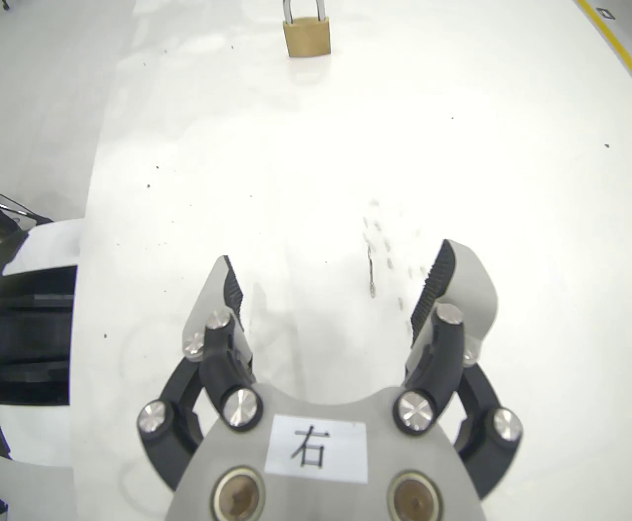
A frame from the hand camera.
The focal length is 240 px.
<question>Which sits in front relative to the camera, the spot at (145, 177) or the spot at (141, 334)?</question>
<answer>That would be the spot at (141, 334).</answer>
<question>Check whether the distance from the camera to the lock seen at (307, 37) is below 0.48 m.</question>
<answer>yes</answer>
<question>how much further back is the spot at (231, 239) compared to the spot at (404, 295)
I need it in meters.</question>
<answer>0.025 m.</answer>
<question>Calculate the distance from the lock seen at (307, 37) to the spot at (284, 285). I need it in meters.</question>
<answer>I get 0.239 m.</answer>
<question>Estimate depth: the spot at (447, 226). I need it in meters.</question>
<answer>Maybe 0.178 m.</answer>
<question>Depth estimate for the spot at (284, 285), please. I need it in meters.</question>
<answer>About 0.178 m from the camera.</answer>
<question>What's the camera's distance to the spot at (251, 301)? I need it in meters.</question>
<answer>Depth: 0.178 m.</answer>
